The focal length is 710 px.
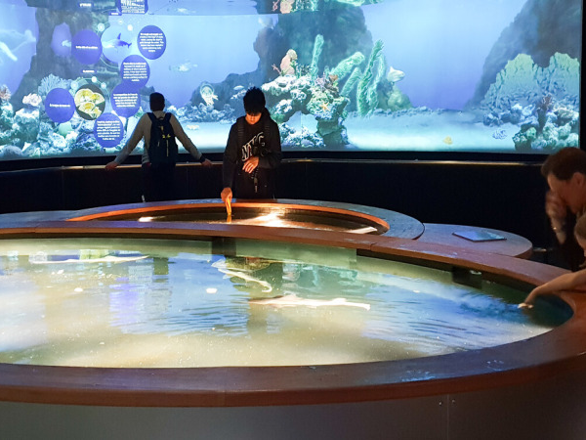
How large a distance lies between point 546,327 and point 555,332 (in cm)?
46

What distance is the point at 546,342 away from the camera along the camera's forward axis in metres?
2.04

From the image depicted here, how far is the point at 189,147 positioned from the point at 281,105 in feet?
12.7

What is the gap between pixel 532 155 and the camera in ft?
26.6

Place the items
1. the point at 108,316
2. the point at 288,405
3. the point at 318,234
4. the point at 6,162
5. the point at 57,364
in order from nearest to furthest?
the point at 288,405 < the point at 57,364 < the point at 108,316 < the point at 318,234 < the point at 6,162

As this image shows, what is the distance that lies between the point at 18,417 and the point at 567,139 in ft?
24.0

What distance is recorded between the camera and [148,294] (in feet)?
10.9

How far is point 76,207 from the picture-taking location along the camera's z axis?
886 centimetres

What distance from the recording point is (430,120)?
9.89 metres

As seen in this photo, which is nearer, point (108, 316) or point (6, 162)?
point (108, 316)

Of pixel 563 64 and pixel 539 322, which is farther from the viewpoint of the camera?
pixel 563 64

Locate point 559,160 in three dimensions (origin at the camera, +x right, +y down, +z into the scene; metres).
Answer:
(0.91, -0.20, 2.53)

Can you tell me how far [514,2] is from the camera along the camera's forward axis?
8663 mm

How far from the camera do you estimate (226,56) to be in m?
11.0

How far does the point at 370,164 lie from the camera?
8.73m

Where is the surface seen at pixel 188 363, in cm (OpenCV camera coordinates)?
(-36, 49, 242)

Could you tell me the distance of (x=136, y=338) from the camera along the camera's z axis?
269cm

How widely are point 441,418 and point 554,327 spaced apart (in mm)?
968

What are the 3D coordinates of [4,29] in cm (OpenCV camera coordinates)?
(-410, -270, 988)

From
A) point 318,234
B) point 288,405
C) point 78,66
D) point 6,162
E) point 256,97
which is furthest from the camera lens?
point 78,66

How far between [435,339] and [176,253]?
1.94 meters

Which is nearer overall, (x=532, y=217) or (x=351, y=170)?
(x=532, y=217)

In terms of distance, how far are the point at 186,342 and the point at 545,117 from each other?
22.2 feet
